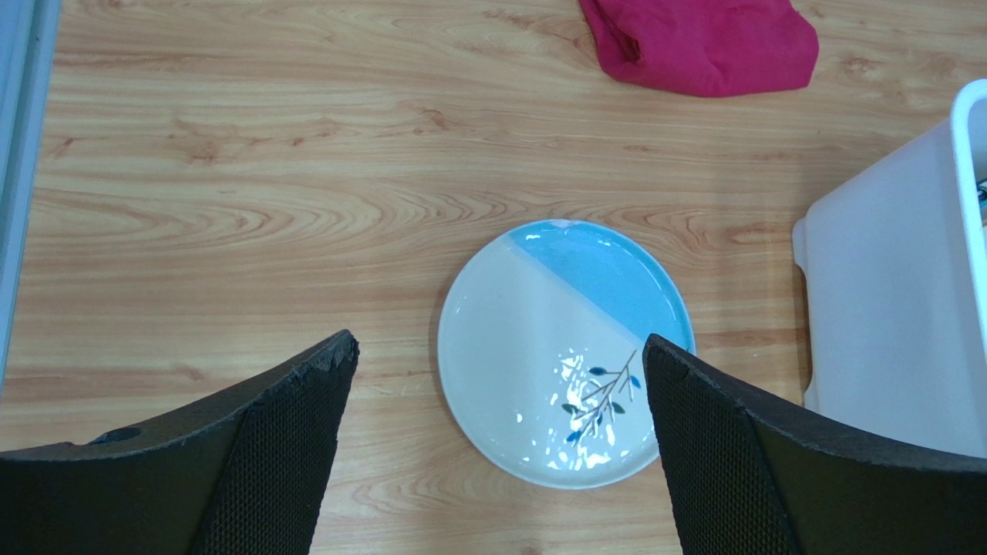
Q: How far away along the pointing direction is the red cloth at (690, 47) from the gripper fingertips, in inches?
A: 14
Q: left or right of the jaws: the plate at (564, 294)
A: right
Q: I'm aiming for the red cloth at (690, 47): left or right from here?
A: right
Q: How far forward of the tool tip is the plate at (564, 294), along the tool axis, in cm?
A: 17
